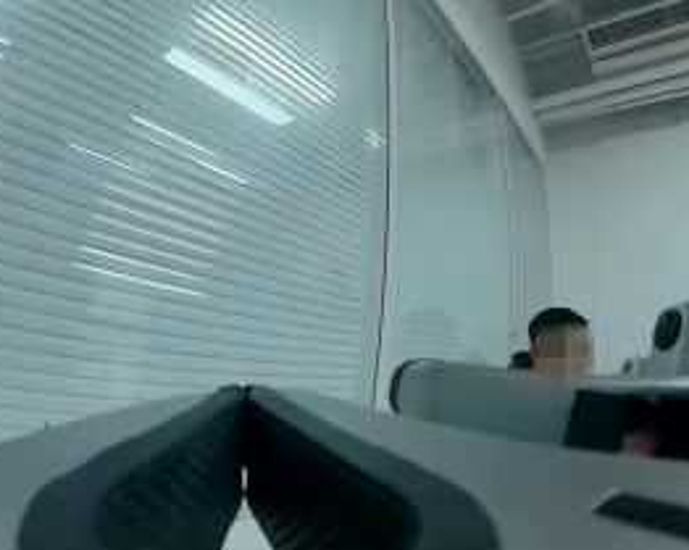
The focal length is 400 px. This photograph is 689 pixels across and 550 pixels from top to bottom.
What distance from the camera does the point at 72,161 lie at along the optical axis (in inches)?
14.65

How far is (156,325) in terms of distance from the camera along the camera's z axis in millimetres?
474

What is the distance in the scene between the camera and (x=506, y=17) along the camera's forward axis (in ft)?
7.52

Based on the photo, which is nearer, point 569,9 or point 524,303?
point 524,303

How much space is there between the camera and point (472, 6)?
167.4 centimetres

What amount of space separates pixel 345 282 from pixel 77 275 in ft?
1.67

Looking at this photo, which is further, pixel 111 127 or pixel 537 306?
pixel 537 306

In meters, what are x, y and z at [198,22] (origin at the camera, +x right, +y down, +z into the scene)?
(-0.213, -0.394, 0.509)

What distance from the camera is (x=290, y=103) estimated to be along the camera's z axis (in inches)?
26.62

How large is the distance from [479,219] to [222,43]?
1.11 metres

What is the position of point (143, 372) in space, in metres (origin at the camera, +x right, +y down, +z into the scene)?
(-0.244, 0.132, 0.459)

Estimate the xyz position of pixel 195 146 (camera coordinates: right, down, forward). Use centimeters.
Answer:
(-20.7, -18.2, 51.5)

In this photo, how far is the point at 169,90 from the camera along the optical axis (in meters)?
0.47

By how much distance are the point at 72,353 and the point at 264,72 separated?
1.781 feet

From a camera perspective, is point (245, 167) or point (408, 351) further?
point (408, 351)

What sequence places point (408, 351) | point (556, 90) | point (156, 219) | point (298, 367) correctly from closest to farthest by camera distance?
point (156, 219) → point (298, 367) → point (408, 351) → point (556, 90)

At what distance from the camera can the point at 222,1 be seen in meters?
0.55

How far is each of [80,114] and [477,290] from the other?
1.25 metres

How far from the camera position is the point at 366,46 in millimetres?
915

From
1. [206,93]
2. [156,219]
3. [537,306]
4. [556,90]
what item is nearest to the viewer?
[156,219]

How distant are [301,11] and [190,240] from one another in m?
0.56

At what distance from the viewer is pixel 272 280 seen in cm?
63.6

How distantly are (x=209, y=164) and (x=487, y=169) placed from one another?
1.30 m
